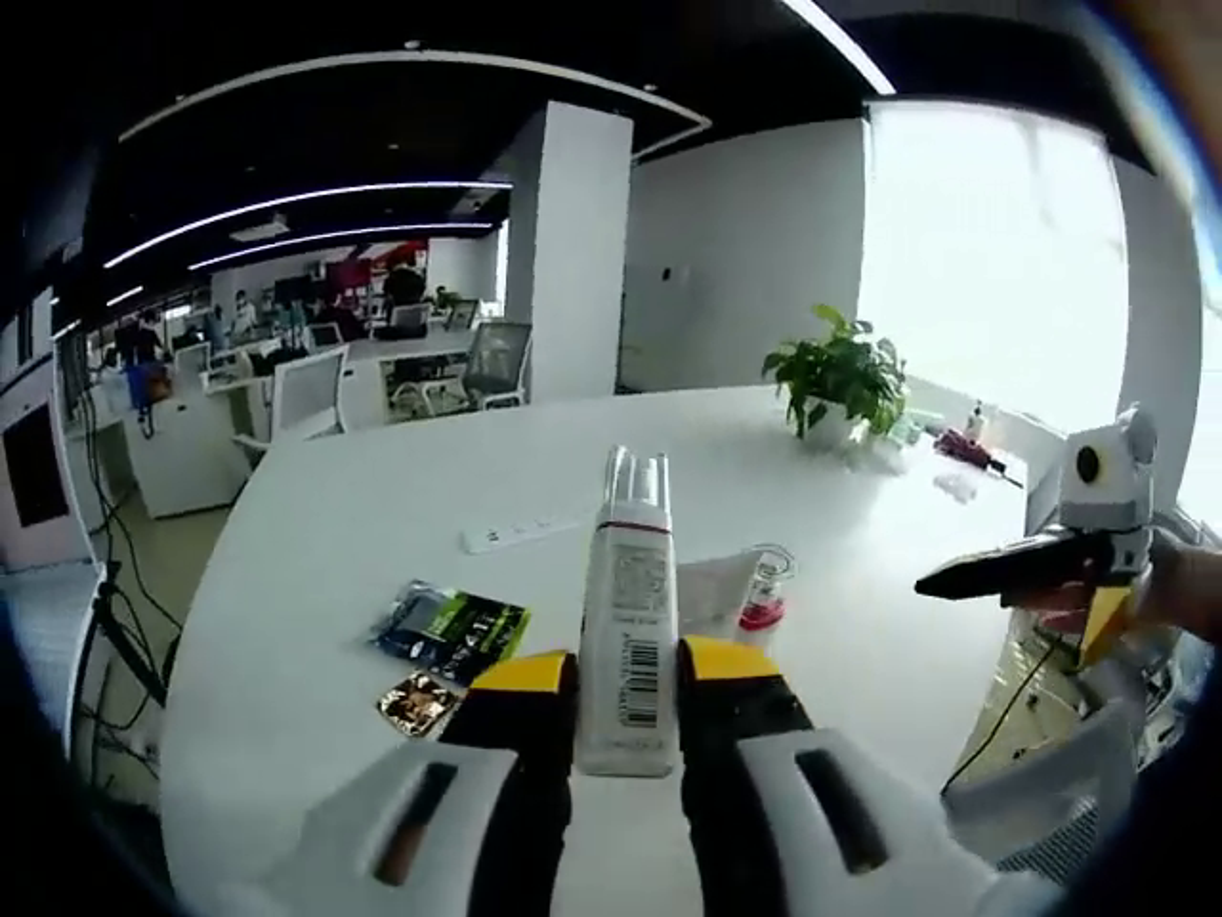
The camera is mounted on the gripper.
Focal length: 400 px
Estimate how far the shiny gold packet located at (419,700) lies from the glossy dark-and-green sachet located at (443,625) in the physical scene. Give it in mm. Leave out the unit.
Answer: 98
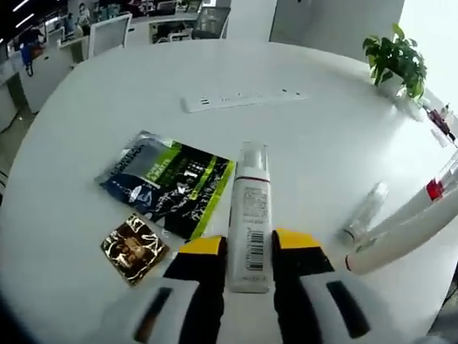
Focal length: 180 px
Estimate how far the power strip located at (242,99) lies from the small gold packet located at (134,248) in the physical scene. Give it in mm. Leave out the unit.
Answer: 321
